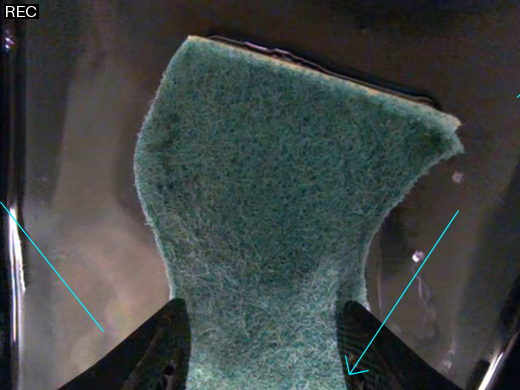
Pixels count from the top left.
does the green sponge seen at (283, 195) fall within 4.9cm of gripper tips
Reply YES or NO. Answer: YES.
